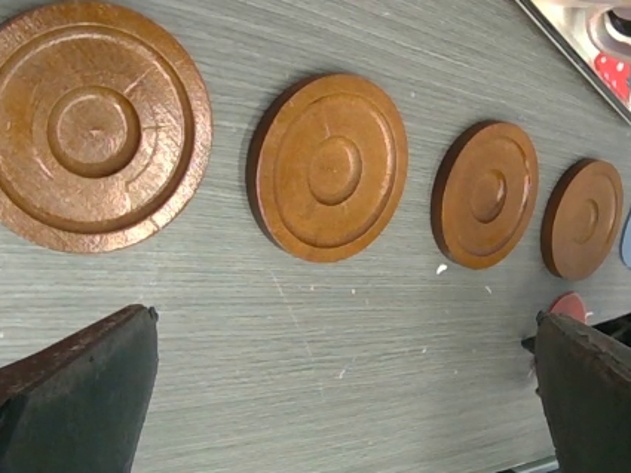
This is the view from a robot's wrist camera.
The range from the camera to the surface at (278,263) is 37.4 cm.
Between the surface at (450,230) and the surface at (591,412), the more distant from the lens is the surface at (450,230).
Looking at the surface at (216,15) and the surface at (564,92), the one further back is the surface at (564,92).
